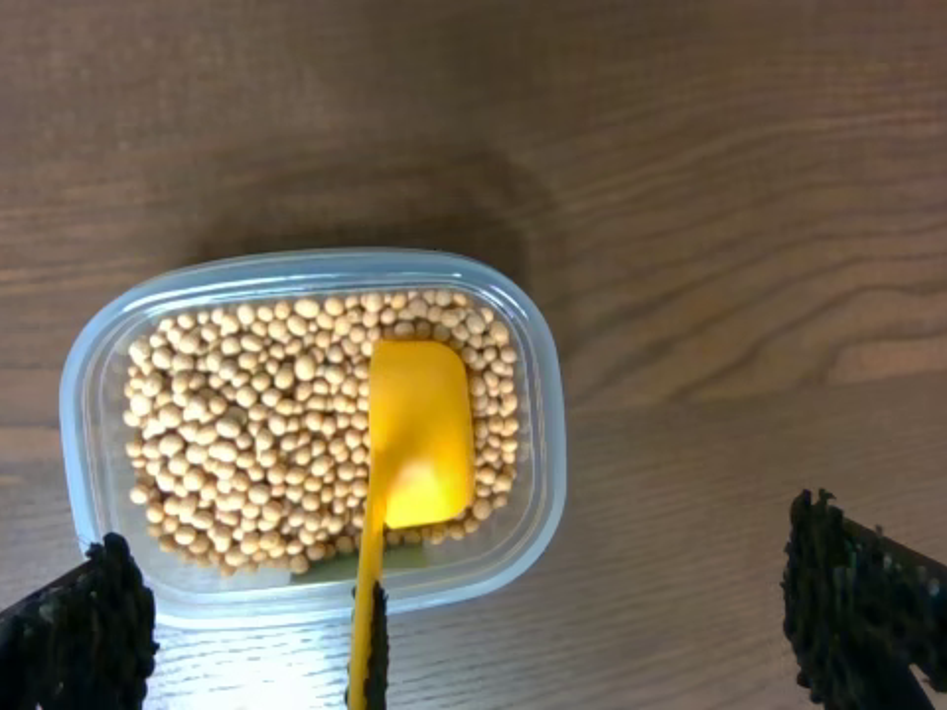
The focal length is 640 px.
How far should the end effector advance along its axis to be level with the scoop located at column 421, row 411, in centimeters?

11.1 cm

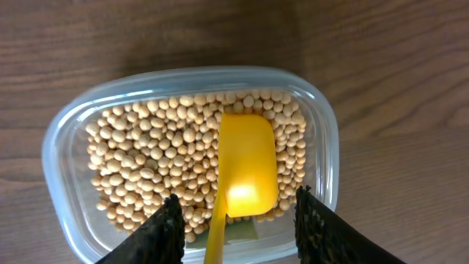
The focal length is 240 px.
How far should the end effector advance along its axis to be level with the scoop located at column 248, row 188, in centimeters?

2.7 cm

